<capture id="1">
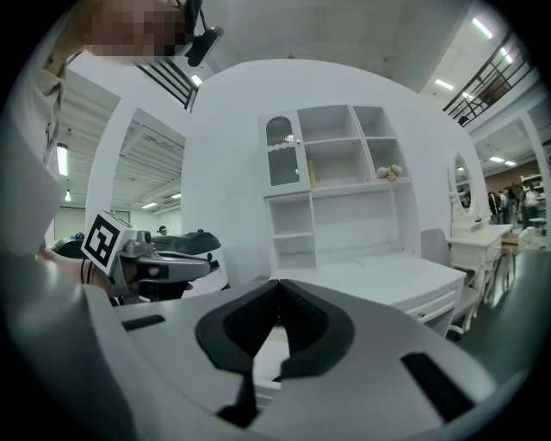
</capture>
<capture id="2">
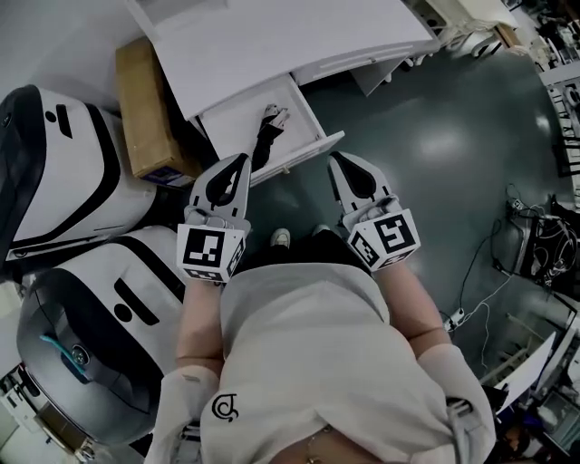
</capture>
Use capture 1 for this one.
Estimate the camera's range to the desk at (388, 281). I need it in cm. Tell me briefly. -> Close to 44.0 cm.
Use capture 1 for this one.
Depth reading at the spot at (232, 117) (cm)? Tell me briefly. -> Somewhere near 105.5 cm.
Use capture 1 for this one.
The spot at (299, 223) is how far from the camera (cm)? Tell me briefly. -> Maybe 88.0 cm.
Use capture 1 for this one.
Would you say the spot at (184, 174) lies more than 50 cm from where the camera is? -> Yep
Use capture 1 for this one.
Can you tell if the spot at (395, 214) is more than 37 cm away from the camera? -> Yep
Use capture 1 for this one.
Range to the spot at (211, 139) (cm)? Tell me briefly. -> Estimated at 111.7 cm.
